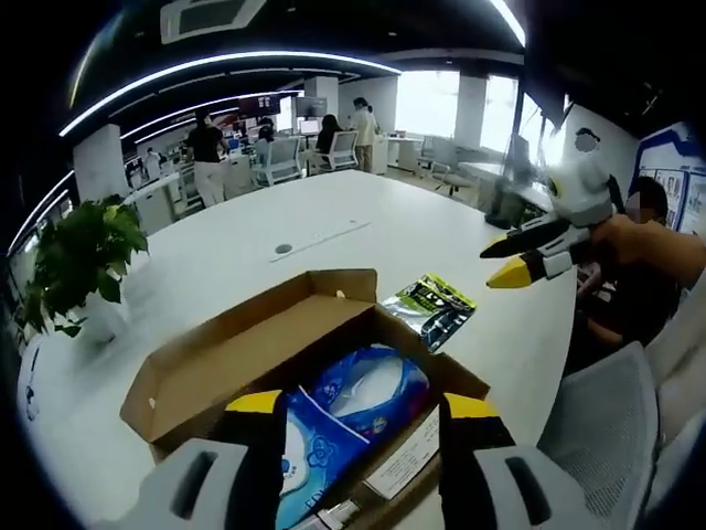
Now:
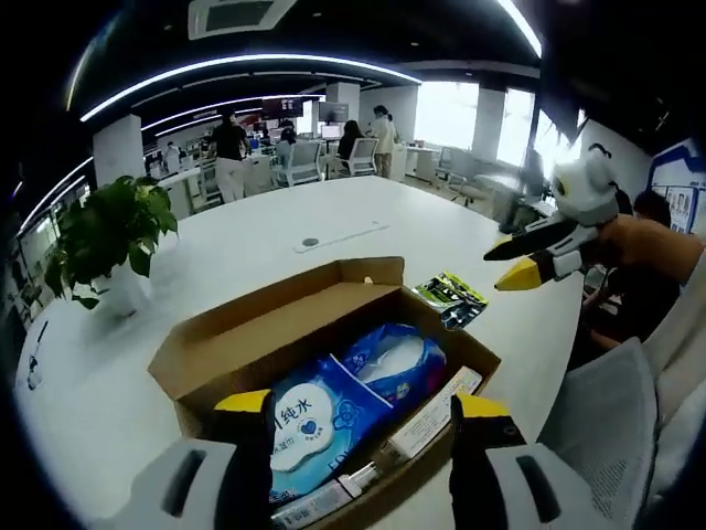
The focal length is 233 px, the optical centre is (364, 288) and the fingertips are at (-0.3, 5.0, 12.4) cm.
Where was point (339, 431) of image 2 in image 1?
[314, 468]
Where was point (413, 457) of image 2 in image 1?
[390, 499]
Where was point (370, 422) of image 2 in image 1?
[344, 461]
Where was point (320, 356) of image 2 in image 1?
[288, 389]
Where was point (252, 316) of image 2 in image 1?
[219, 342]
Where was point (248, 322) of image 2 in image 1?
[216, 350]
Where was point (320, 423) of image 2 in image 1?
[294, 462]
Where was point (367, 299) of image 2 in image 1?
[339, 322]
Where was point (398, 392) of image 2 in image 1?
[375, 427]
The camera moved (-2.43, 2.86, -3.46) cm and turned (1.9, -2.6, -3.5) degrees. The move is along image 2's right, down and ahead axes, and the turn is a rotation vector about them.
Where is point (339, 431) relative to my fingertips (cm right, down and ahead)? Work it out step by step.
Match in image 1: (314, 468)
Lens distortion: too large to triangulate
Estimated depth ≈ 18.8 cm
Right of the camera ≈ -2.3 cm
Down from the camera ≈ 13.3 cm
Offset = (right, down, depth) - fingertips = (-2.3, 13.3, 18.8) - (-0.3, 5.0, 12.4) = (-2.0, 8.3, 6.4) cm
Between the fingers? no
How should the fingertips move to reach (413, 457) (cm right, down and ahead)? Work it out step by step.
Match in image 1: (390, 499)
Lens distortion: too large to triangulate
Estimated depth ≈ 15.2 cm
Right of the camera ≈ 4.0 cm
Down from the camera ≈ 13.9 cm
Offset = (right, down, depth) - fingertips = (4.0, 13.9, 15.2) - (-0.3, 5.0, 12.4) = (4.3, 8.9, 2.8) cm
Between the fingers? no
